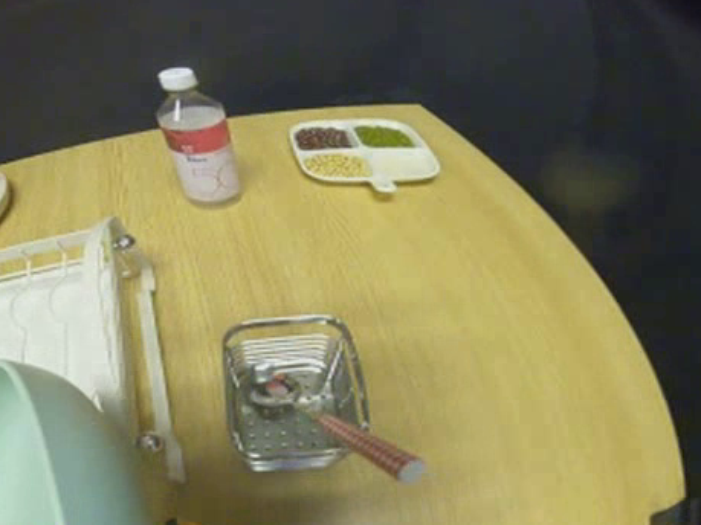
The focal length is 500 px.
[request] Identify whichever of the point at (113, 180) and the point at (379, 37) lies farther from the camera.
A. the point at (113, 180) B. the point at (379, 37)
[reply] B.
[request] Can you tell how far the point at (374, 345) is from the camera?
A. 8.0 inches B. 16.8 inches
[reply] B.
[request] In terms of depth, which comes first from the camera: the point at (344, 518) or the point at (480, 336)?
A. the point at (480, 336) B. the point at (344, 518)
[reply] B.
[request] What's the as-the-crow-flies distance from the point at (480, 336) to the point at (374, 345)?
A. 4.0 inches B. 1.9 inches C. 0.9 inches
[reply] A.
[request] I'd like the distance from the camera to the point at (341, 25).
A. 37.2 inches B. 25.0 inches
[reply] B.
[request] Estimate how far from the lens the point at (436, 464) is.
A. 4.6 inches B. 2.6 inches C. 14.2 inches D. 8.0 inches
[reply] C.
